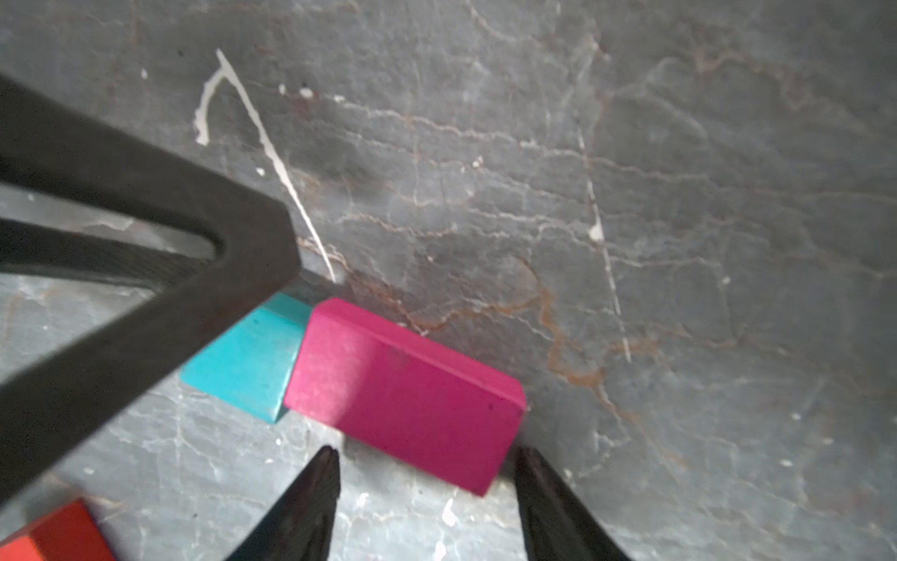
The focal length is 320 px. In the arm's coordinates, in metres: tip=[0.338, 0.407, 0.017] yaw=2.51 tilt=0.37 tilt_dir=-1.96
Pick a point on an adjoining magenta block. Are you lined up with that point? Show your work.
Adjoining magenta block: pixel (402, 394)
Where the gripper would land: (436, 460)
Gap right in the picture ≈ -0.008 m
Gap up in the picture ≈ 0.025 m
Picture right, in the arm's axes = (cos(yaw), sin(yaw)) = (cos(2.51), sin(2.51)) = (-0.807, 0.590)
Picture up, in the arm's axes = (-sin(yaw), cos(yaw)) = (-0.590, -0.807)
Move = gap right · picture right + gap up · picture up = -0.008 · (-0.807, 0.590) + 0.025 · (-0.590, -0.807) = (-0.008, -0.025) m
New position = tip + move = (0.338, 0.407) + (-0.008, -0.025) = (0.330, 0.382) m
Length of the move = √((-0.008)² + (-0.025)²) = 0.026 m
Lined up (within 0.02 m)? 0.026 ≥ 0.02, so no
